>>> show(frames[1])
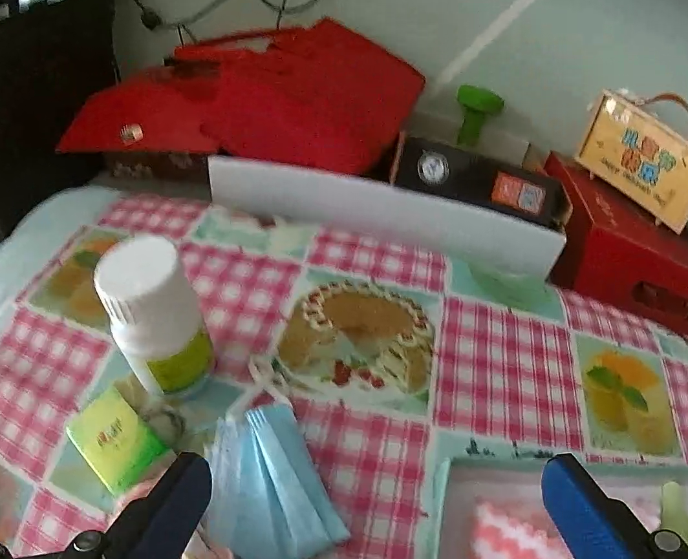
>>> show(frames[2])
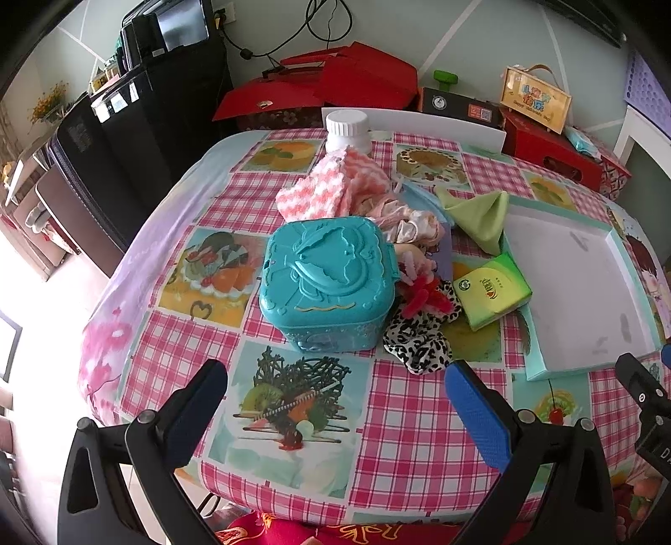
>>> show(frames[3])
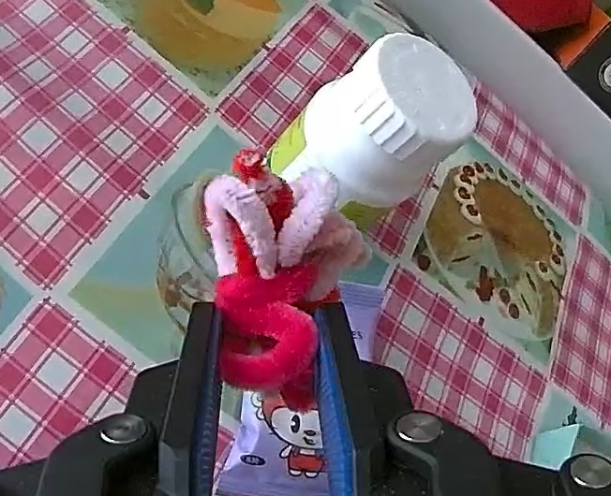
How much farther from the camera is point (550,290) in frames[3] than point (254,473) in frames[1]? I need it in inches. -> 6.2in
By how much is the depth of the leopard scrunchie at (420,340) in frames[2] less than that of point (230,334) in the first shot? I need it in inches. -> 4.3in
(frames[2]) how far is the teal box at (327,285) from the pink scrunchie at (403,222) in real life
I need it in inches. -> 3.8in
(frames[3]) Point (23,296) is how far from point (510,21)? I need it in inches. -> 15.2in
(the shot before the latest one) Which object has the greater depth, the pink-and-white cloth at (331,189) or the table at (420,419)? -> the pink-and-white cloth
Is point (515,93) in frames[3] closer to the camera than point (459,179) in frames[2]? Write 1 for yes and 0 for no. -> 0
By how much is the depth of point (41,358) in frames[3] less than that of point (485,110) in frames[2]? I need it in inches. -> 6.9in
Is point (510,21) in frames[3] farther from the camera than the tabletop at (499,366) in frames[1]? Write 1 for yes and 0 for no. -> 1
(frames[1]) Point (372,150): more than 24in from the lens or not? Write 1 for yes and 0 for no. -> 0
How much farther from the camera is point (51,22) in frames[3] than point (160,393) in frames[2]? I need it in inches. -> 2.1in
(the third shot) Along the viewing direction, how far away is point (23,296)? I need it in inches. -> 7.8in
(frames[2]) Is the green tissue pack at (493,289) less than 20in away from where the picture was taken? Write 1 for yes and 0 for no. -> 1
